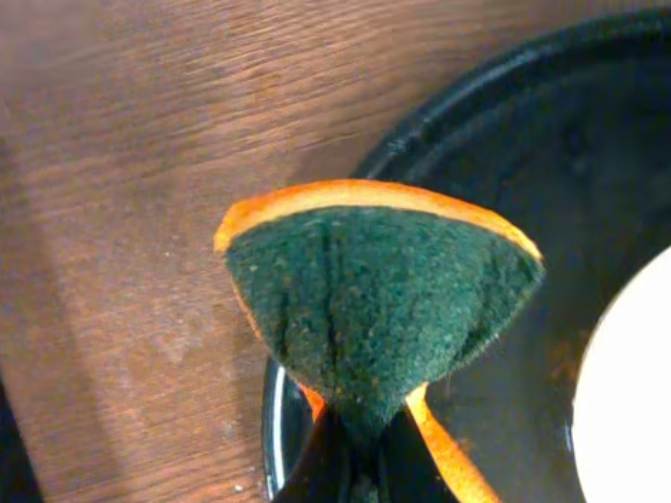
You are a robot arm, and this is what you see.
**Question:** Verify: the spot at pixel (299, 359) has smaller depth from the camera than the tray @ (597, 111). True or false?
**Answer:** True.

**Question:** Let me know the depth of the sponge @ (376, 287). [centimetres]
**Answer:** 7.6 cm.

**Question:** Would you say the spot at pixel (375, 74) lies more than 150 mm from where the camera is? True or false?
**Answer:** True.

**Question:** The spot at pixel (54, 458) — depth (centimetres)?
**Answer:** 24.0 cm.

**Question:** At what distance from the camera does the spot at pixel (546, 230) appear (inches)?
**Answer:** 8.2 in.

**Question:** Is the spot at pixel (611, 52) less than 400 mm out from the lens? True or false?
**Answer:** True.

